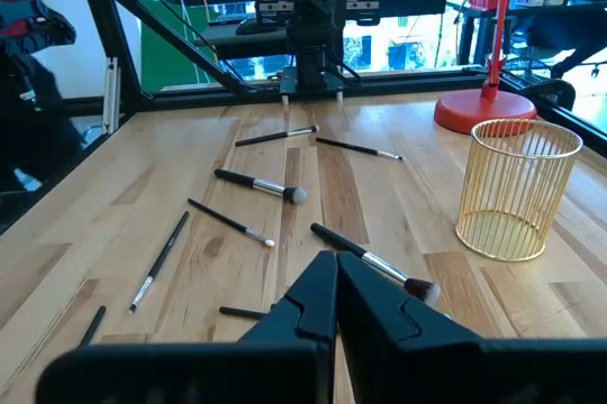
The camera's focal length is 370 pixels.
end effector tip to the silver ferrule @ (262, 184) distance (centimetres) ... 34
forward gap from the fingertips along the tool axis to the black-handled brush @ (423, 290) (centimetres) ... 14
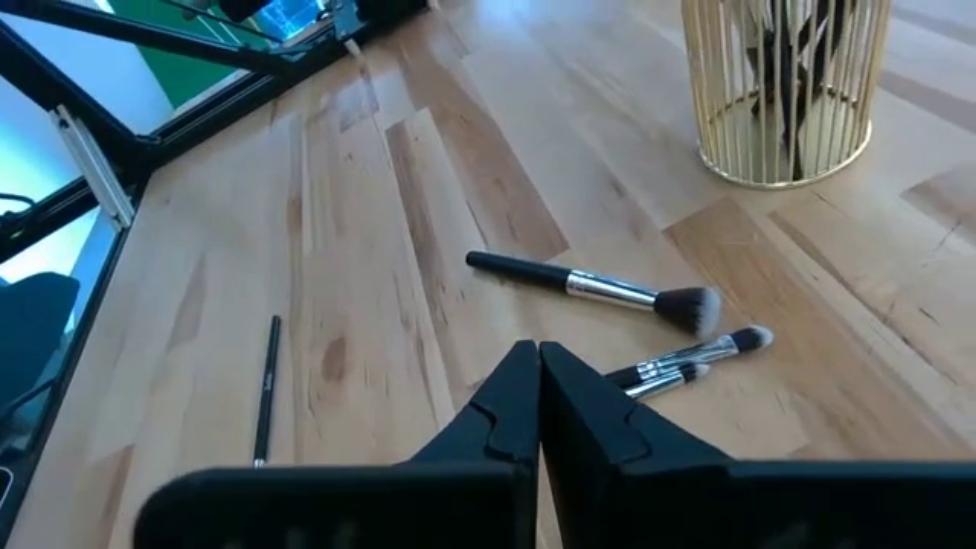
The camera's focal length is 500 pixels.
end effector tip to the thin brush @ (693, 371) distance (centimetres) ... 12
